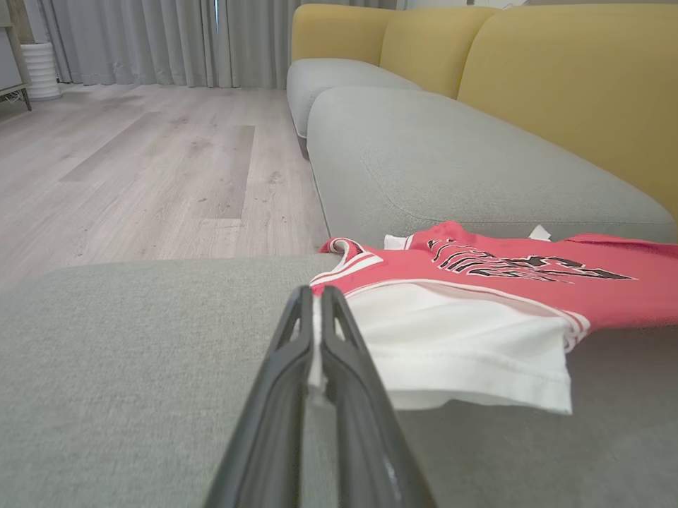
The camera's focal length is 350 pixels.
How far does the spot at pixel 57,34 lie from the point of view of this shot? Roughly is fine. roughly 266 cm
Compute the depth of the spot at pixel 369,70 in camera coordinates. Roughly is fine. roughly 187 cm
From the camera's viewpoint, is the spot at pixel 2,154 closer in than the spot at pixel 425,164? no
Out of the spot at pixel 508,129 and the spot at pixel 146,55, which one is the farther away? the spot at pixel 146,55
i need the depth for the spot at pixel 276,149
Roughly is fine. roughly 176 cm
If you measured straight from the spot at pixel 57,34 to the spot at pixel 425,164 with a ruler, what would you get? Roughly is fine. roughly 359 cm
